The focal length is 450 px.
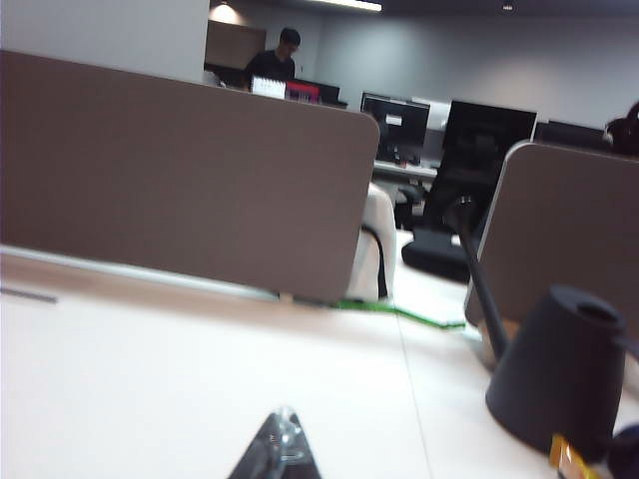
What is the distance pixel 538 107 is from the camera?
15.372ft

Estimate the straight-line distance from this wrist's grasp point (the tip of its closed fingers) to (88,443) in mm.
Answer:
413

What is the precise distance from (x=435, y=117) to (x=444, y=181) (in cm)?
120.6

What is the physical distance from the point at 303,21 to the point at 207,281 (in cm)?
518.9

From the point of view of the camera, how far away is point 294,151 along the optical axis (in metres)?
0.70

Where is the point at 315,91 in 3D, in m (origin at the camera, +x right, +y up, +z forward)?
(-0.090, 1.290, 3.993)

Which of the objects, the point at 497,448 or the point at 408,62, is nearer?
the point at 497,448

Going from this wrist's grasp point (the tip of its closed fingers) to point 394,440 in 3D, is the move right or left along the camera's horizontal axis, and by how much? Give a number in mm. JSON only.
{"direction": "right", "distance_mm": 85}

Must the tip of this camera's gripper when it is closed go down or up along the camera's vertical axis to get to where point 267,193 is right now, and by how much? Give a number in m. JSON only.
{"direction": "up", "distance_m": 0.109}

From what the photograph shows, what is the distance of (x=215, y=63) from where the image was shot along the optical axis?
5.29m

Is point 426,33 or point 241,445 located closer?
point 241,445

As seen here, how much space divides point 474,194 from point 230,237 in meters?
2.73

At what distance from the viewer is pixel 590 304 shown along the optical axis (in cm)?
53.9

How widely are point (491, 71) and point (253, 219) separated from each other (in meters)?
4.87

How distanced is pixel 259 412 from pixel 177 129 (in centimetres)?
44.1

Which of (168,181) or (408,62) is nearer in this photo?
(168,181)

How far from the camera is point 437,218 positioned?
331.1cm

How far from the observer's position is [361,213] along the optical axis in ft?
2.37

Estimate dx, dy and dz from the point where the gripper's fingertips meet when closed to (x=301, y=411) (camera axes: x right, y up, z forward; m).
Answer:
(-0.019, -0.160, 0.421)

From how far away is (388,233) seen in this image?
0.82m

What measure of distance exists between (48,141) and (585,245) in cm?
86.3

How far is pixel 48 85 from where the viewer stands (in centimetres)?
69.5

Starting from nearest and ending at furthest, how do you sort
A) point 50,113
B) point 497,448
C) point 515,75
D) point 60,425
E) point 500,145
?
point 60,425
point 497,448
point 50,113
point 500,145
point 515,75

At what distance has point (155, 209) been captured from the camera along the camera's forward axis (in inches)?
29.22

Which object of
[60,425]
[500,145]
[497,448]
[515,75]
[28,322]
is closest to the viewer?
[60,425]

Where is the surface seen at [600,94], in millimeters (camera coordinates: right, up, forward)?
(2680, 1401, 4437)

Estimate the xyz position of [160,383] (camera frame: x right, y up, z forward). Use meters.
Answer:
(-0.188, -0.166, 0.521)
